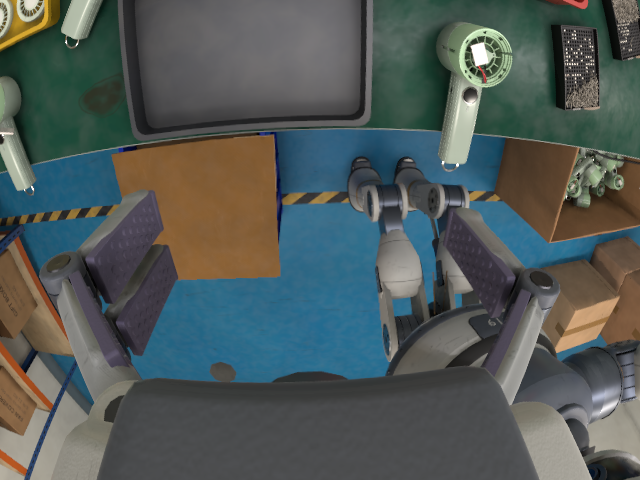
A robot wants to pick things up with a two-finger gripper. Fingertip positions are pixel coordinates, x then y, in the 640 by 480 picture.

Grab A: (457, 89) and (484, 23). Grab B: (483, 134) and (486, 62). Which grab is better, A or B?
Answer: A

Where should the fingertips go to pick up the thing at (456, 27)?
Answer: [[471, 15], [471, 94]]

